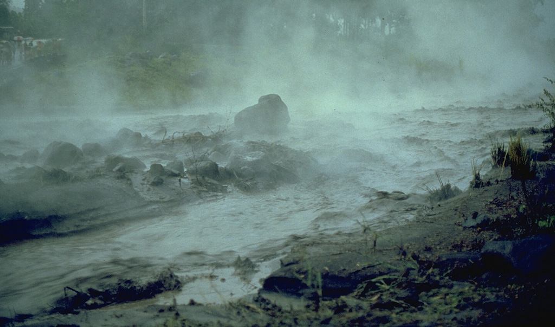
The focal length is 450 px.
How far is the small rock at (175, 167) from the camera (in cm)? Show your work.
Edges: (164, 168), (184, 168)
Actual size ~ 28.2 cm
Size in the image = 184 - 164 = 20 px
Depth = focal length * actual size / size in the image = 450 * 28.2 / 20 = 634.5 cm
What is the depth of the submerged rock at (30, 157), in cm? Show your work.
Edges: (19, 161), (39, 152)
Actual size ~ 37.3 cm
Size in the image = sqrt((39 - 19)**2 + (161 - 152)**2) = 22 px
Depth = focal length * actual size / size in the image = 450 * 37.3 / 22 = 763.0 cm
